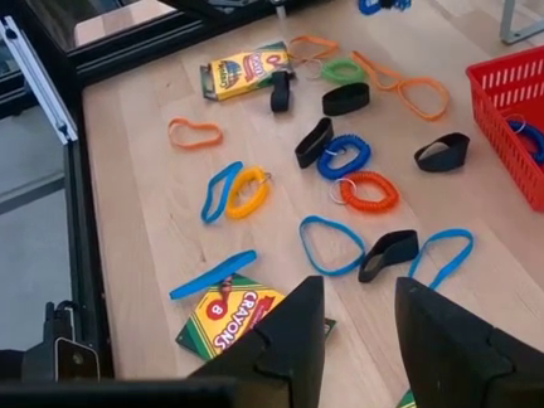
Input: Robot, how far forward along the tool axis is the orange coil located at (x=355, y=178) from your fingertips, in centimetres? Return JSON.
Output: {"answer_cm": 29.0}
